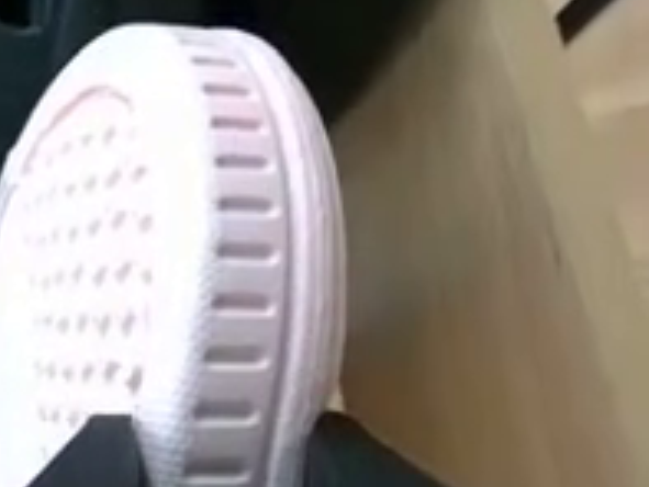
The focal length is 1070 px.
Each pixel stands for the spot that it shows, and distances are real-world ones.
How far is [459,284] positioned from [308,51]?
0.144 ft

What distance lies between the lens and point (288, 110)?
112 millimetres

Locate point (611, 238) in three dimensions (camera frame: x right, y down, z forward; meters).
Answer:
(0.038, 0.000, 0.158)

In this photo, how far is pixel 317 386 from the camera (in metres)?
0.102

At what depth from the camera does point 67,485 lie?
8.3 cm

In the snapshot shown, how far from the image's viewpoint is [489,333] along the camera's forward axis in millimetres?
164

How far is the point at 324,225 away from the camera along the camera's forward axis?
0.349ft

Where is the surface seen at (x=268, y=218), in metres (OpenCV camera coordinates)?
(-0.006, -0.002, 0.103)

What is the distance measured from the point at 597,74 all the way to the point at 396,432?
8.67 inches

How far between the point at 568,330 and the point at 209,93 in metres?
0.066

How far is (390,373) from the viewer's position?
185 millimetres

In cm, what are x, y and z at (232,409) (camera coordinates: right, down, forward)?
(-0.9, 1.5, 9.8)

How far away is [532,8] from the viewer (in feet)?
0.580

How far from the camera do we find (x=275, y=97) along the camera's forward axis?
0.113 metres

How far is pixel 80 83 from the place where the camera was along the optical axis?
0.132 metres
